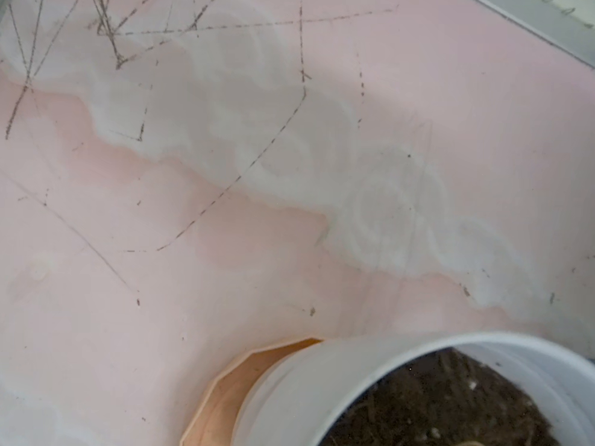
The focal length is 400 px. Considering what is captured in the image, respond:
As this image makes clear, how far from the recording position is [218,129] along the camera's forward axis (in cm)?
22.2

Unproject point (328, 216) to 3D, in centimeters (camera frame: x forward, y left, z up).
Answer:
(24.0, -1.5, 0.3)

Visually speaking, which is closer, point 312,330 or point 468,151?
point 312,330

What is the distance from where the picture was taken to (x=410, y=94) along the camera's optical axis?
26.7 centimetres

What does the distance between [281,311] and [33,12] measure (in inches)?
7.76

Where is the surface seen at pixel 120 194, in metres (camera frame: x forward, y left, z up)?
(0.199, 0.092, 0.015)

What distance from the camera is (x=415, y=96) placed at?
0.268 m

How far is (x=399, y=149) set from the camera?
261mm

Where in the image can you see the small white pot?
(260, 428)

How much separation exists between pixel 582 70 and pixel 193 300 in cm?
28.2

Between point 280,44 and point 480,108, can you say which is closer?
point 280,44

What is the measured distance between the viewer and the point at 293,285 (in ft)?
0.748

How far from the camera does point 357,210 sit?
0.809 ft

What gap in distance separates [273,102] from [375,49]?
7.0cm

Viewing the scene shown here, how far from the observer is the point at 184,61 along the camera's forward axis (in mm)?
219

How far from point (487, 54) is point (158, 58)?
7.84 inches

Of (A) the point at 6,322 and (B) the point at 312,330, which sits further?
(B) the point at 312,330

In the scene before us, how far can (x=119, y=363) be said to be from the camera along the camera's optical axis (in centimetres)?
18.9
